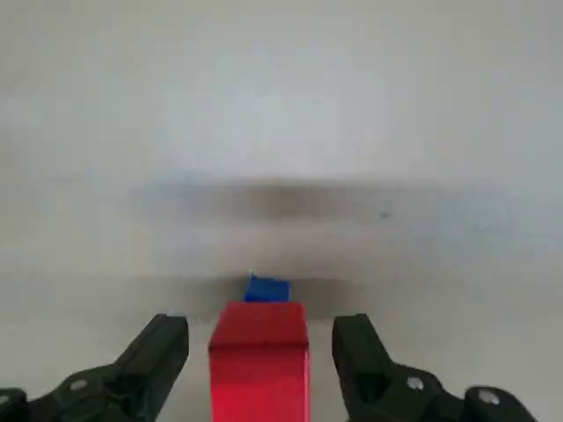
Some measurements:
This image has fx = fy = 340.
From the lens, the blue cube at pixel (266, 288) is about 25.4 cm away.
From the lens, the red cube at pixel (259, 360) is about 15.9 cm away.
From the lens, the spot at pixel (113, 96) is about 24.8 cm away.
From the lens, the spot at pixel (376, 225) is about 26.0 cm away.
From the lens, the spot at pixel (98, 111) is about 24.9 cm away.
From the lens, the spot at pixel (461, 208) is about 25.8 cm away.
